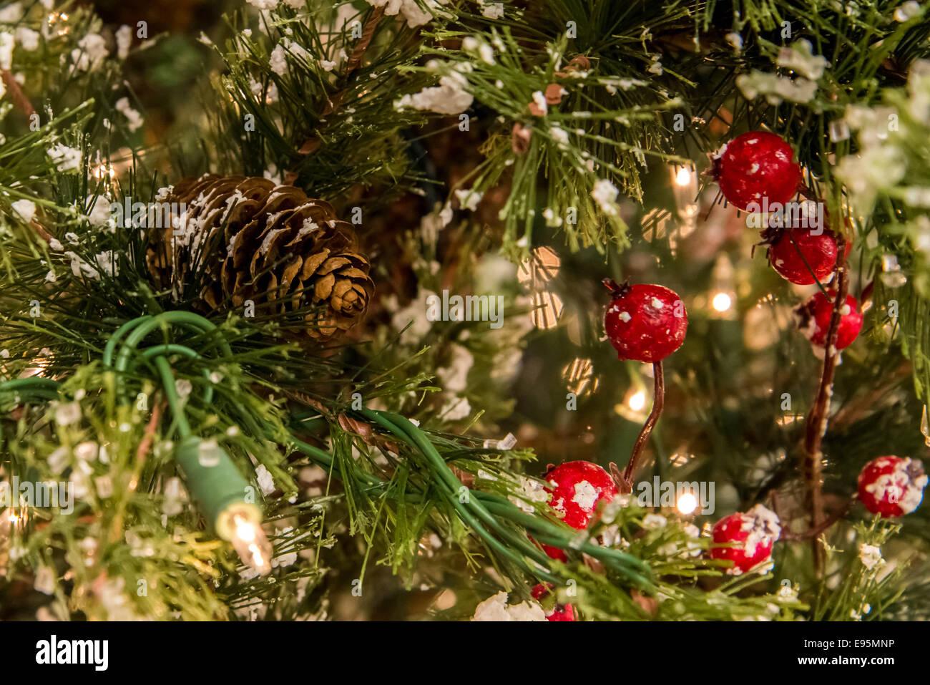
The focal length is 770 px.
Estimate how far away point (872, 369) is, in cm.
22.0
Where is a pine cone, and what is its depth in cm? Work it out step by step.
Pixel: (261, 251)
Endpoints: (152, 229), (373, 287)
Apparent size = √((373 − 152)² + (287 − 229)²) = 228 px
Physical size ≈ 4.5 cm
Distance from the camera = focal length × physical size ÷ apparent size = 770 × 4.5 ÷ 228 = 15.2 cm
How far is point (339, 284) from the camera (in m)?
0.15
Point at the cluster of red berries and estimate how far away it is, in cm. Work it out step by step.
Pixel: (789, 228)
Endpoints: (742, 135), (848, 343)
Apparent size = √((848 − 742)² + (343 − 135)²) = 233 px
Physical size ≈ 4.8 cm
Distance from the camera = focal length × physical size ÷ apparent size = 770 × 4.8 ÷ 233 = 15.9 cm
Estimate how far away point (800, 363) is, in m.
0.24
